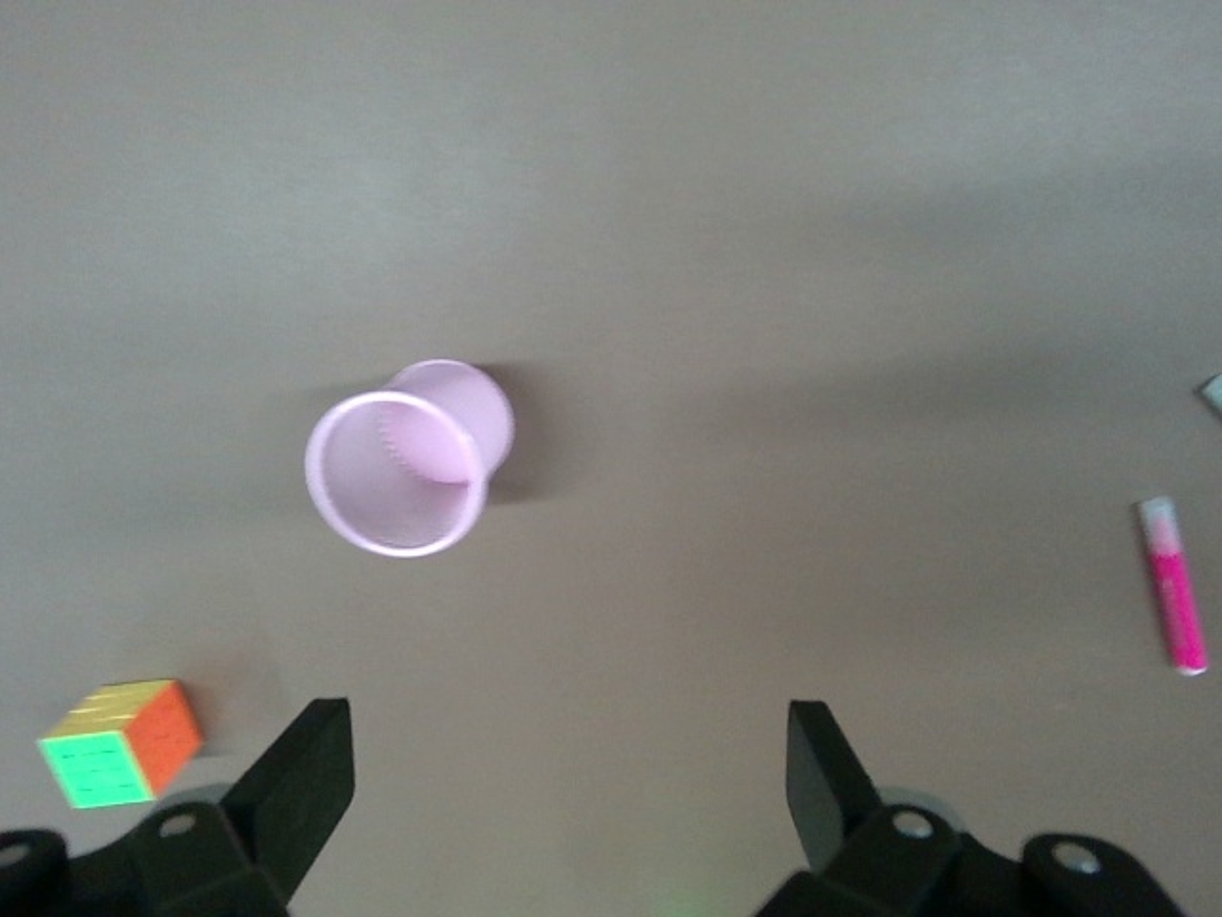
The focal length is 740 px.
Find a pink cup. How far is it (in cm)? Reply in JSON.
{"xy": [405, 457], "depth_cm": 46.2}
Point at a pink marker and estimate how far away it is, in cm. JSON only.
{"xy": [1165, 545], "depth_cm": 46.8}
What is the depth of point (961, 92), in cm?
39.4
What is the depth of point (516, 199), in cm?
42.4
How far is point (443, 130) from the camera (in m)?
0.41
